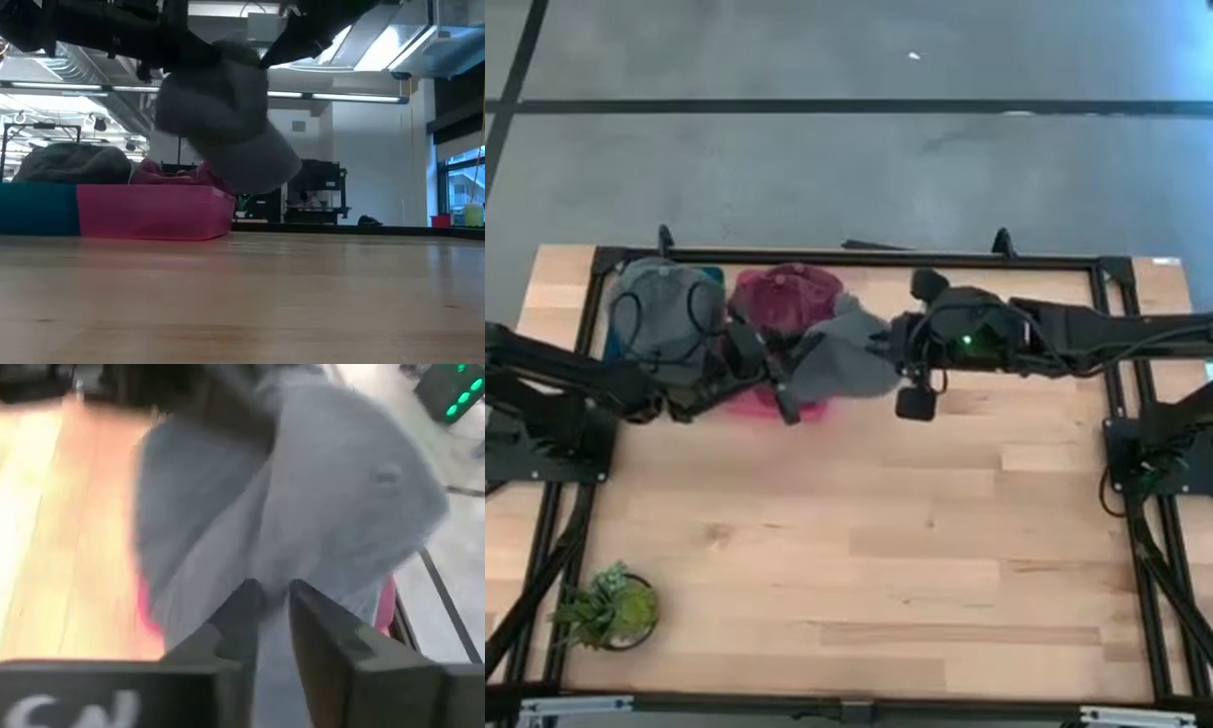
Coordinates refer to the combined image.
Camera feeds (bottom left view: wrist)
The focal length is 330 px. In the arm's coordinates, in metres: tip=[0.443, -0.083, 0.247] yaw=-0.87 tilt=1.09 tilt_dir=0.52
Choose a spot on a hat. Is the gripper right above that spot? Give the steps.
Hat: at (270, 567)
Going straight down, the gripper lands at: (268, 604)
Offset right in the picture ≈ -0.001 m
Offset up in the picture ≈ 0.011 m
Picture right, in the arm's axes = (cos(yaw), sin(yaw)) = (cos(-0.87), sin(-0.87)) = (0.645, -0.764)
Picture up, in the arm's axes = (-sin(yaw), cos(yaw)) = (0.764, 0.645)
Move = offset right * picture right + offset up * picture up = -0.001 * (0.645, -0.764) + 0.011 * (0.764, 0.645) = (0.008, 0.008) m
Goal = tip + move = (0.443, -0.083) + (0.008, 0.008) = (0.451, -0.075) m
Distance to move = sqrt(0.008^2 + 0.008^2) = 0.011 m
Lined up (within 0.02 m)? 0.011 < 0.02, so yes
